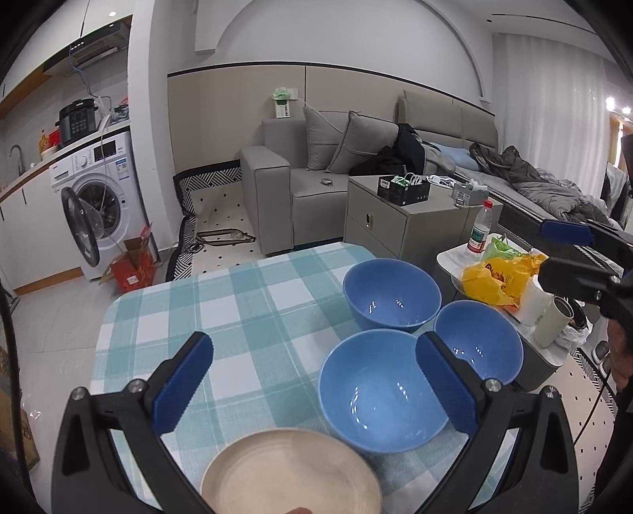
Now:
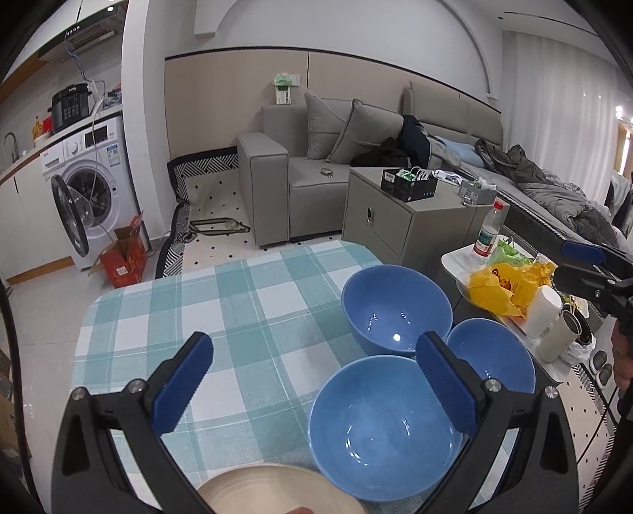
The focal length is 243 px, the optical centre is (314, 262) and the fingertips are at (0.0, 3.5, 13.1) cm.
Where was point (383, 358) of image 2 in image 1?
[379, 331]
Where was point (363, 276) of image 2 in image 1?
[361, 268]
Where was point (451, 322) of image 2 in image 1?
[440, 303]
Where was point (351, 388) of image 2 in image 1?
[353, 359]
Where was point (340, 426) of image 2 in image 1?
[346, 394]
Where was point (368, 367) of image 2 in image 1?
[366, 341]
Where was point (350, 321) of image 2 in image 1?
[350, 303]
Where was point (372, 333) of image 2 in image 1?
[372, 315]
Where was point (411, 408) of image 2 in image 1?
[408, 377]
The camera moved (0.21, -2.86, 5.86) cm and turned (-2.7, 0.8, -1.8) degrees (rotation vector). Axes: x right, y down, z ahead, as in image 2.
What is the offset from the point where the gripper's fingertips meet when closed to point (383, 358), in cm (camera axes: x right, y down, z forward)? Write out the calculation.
Match in image 1: (379, 331)
Lens distortion: too large to triangulate
Estimated depth: about 25.5 cm
Right of the camera: about 7.9 cm
Down from the camera: about 10.9 cm
Offset = (right, down, depth) - fingertips = (7.9, 10.9, 25.5) - (0.0, 3.5, 13.1) = (7.9, 7.4, 12.4) cm
Between the fingers? no
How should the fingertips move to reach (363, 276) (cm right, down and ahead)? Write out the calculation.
Match in image 1: (361, 268)
Lens distortion: small
With the camera's turn undone = (361, 268) rotated by (2.7, -0.8, 1.8) degrees = (357, 258)
Parallax in y = 258 - 276 = -18 px
Pixels from centre = 258 - 262 = -4 px
Depth = (focal length * move down - pixels from centre * move ahead) / parallax = (243 * (-2.86) - (-4) * 5.86) / (-18) = (-694.98 - (-23.44)) / (-18) = -671.54 / (-18) = 37.3 cm
Right of the camera = (x - centre x) * depth / focal length = (363 - 314) * 37.3 / 243 = 7.5 cm
Down from the camera = (y - centre y) * depth / focal length = (276 - 262) * 37.3 / 243 = 2.1 cm
Offset = (right, down, depth) - fingertips = (7.5, 2.1, 37.3) - (0.0, 3.5, 13.1) = (7.5, -1.4, 24.2) cm
Between the fingers? no
